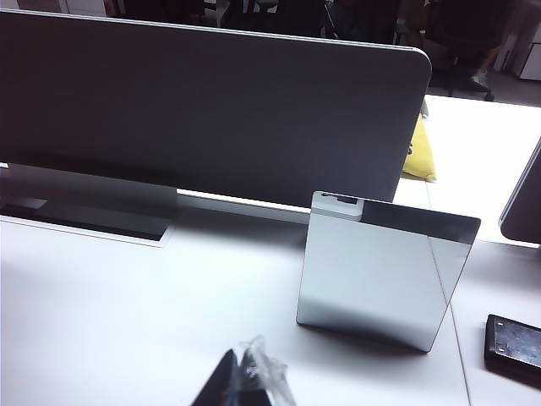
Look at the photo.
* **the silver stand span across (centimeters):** 19.9
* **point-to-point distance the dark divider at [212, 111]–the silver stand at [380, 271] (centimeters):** 39.8
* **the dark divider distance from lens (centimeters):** 68.6
